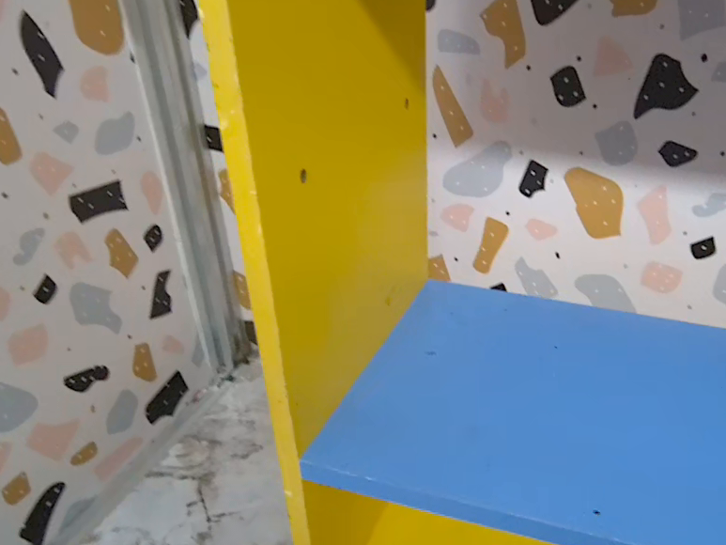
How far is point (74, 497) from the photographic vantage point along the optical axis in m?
0.56

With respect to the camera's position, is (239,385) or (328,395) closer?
(328,395)

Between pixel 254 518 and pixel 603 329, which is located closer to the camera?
pixel 603 329

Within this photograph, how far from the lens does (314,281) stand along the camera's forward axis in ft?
1.03

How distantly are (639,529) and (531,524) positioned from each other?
4.9 cm

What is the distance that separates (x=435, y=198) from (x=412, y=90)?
0.16m

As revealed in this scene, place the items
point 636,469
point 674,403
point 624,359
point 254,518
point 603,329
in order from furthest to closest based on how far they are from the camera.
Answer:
point 254,518, point 603,329, point 624,359, point 674,403, point 636,469

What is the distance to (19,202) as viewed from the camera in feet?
1.65

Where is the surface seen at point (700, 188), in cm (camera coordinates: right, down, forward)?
(25.9, -5.9, 45.6)

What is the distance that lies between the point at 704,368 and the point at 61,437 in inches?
19.44

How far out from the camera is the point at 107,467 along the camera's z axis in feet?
1.94

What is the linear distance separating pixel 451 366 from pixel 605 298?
0.21 metres

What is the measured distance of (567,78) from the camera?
470 mm

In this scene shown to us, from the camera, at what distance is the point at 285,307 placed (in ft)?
0.96

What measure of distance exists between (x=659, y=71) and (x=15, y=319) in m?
0.49

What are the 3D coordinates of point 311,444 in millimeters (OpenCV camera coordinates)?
(-25, 86, 329)

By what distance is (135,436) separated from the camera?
2.034 feet

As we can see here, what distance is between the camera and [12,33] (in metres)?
0.49

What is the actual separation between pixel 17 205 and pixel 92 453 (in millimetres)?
204

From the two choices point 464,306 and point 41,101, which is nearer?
point 464,306

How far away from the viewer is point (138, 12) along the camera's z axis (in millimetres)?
562

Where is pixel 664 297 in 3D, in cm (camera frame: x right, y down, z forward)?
(25.5, 2.0, 49.8)

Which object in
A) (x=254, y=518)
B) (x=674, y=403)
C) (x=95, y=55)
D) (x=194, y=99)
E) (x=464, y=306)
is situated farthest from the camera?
(x=194, y=99)
